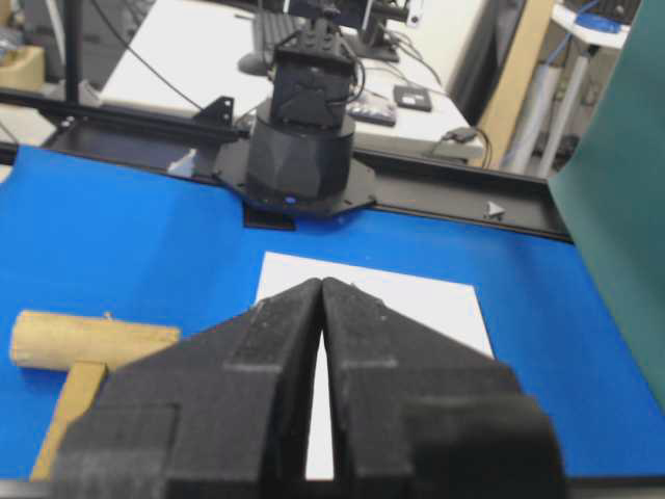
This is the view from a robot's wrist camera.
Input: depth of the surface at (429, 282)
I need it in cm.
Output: 69.1
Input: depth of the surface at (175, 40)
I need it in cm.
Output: 132.0
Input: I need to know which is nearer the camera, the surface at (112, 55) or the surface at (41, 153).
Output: surface at (41, 153)
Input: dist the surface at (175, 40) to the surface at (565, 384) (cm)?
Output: 103.7
